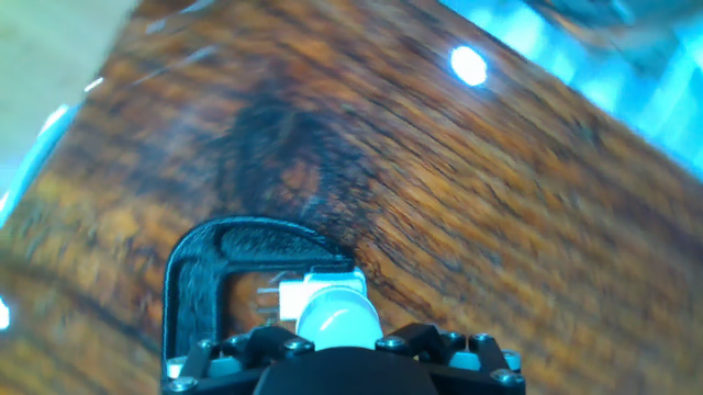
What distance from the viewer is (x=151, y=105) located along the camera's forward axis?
1.245 ft

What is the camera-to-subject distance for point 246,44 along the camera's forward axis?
1.249 ft

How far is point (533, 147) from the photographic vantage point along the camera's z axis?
1.271 feet

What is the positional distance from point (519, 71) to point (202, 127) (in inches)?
9.77

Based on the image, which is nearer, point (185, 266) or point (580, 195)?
point (185, 266)

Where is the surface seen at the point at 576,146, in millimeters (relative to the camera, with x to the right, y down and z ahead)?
(173, -36, 388)

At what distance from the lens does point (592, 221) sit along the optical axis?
0.389 m

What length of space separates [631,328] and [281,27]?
35.7 centimetres

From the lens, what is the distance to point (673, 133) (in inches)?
15.32

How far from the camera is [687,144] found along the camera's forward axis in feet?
1.278

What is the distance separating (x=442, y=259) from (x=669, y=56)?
0.238 meters

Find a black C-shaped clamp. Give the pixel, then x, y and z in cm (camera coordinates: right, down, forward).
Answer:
[198, 273], at (-11.4, 5.9, 36.3)

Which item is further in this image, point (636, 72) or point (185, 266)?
point (636, 72)

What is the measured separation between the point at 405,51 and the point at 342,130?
0.257 feet

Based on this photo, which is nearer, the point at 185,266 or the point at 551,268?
the point at 185,266

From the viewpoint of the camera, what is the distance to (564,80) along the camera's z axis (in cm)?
38.7

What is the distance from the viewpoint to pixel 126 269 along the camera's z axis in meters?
0.381

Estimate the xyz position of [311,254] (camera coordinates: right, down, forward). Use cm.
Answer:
(-3.2, 4.5, 36.7)

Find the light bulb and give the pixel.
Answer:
(336, 314)

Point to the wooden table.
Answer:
(461, 198)
